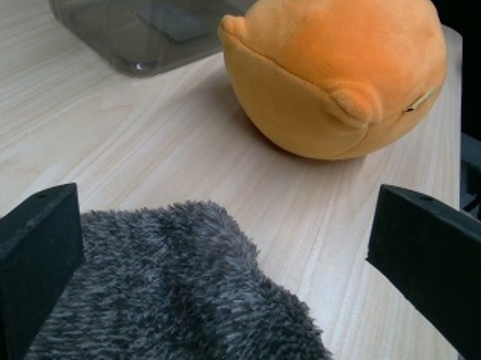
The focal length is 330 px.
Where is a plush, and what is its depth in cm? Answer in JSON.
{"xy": [334, 55], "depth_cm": 16.9}
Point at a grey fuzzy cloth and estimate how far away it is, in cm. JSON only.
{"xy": [170, 296], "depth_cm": 13.9}
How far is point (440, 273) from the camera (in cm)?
7.1
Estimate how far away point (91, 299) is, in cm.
12.8
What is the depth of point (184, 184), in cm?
20.2
